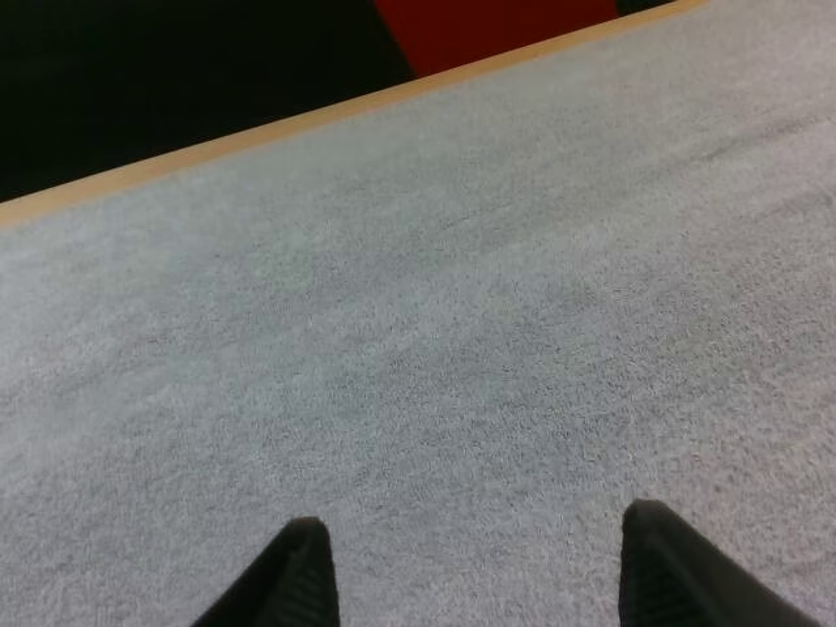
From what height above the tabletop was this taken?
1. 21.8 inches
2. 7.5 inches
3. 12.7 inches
3
